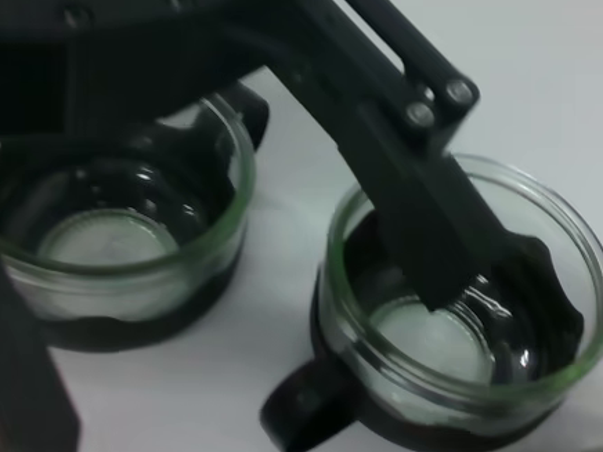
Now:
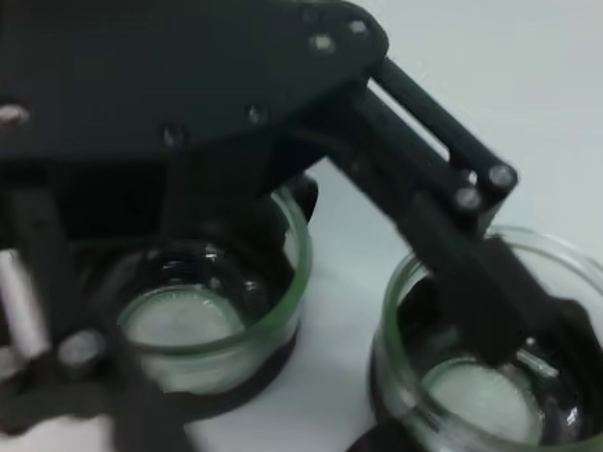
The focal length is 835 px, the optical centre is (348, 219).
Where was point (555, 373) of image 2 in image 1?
[508, 315]
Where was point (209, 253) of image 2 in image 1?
[144, 174]
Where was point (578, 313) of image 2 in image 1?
[538, 250]
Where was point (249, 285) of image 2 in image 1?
[187, 209]
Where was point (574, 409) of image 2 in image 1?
[527, 351]
